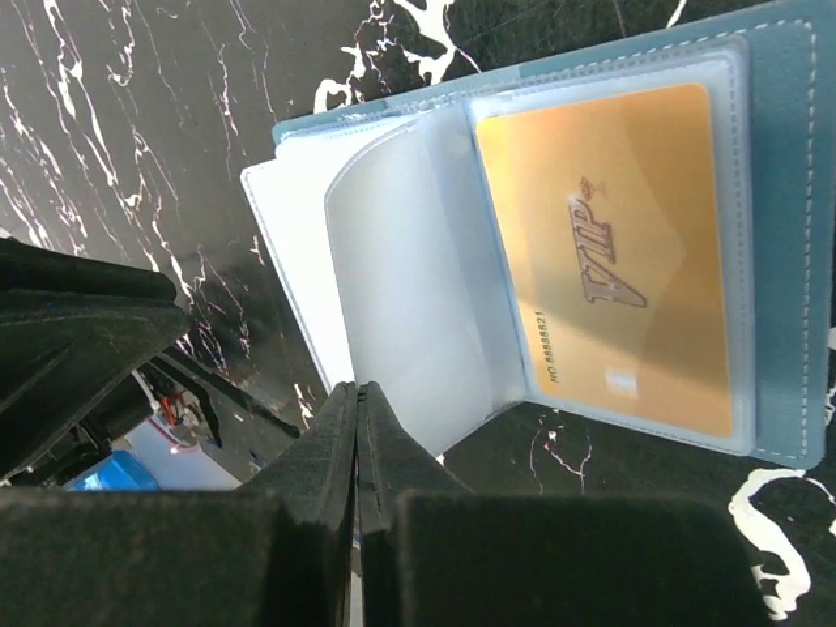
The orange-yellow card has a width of 5 centimetres.
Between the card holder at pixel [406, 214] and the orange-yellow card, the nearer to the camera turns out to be the orange-yellow card.
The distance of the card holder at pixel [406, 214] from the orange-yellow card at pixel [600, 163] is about 5 centimetres.
